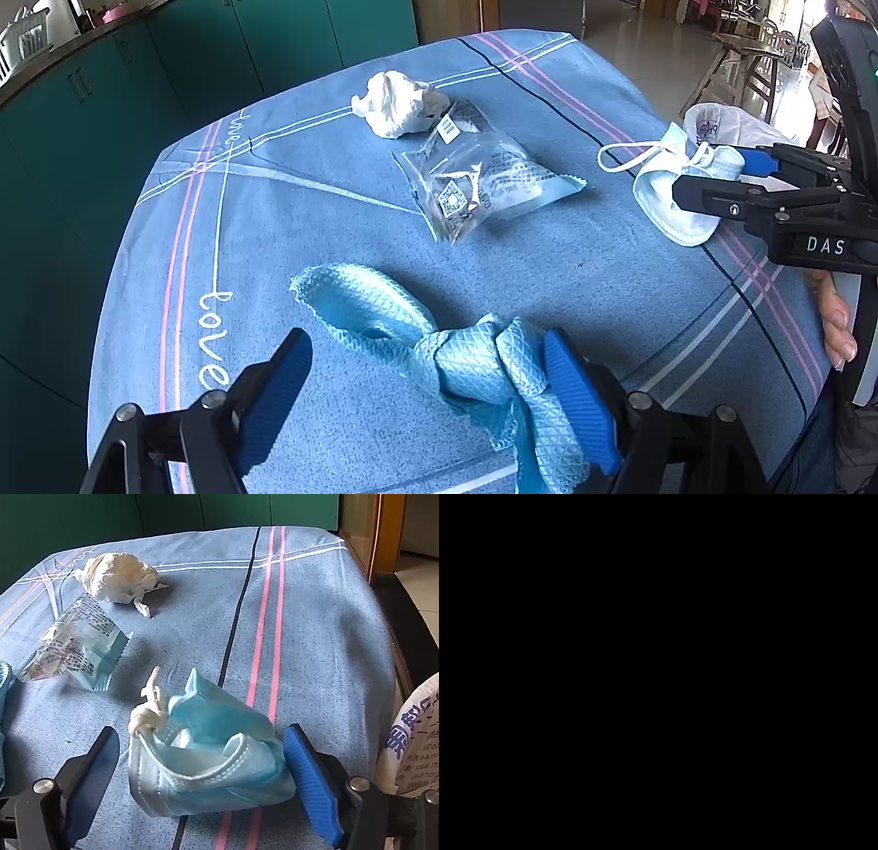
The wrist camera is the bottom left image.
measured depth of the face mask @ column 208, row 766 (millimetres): 100
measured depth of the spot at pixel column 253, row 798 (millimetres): 104
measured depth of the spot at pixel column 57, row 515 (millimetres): 905
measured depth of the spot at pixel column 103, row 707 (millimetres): 180
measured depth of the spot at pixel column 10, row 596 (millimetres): 350
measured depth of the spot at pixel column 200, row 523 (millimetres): 1608
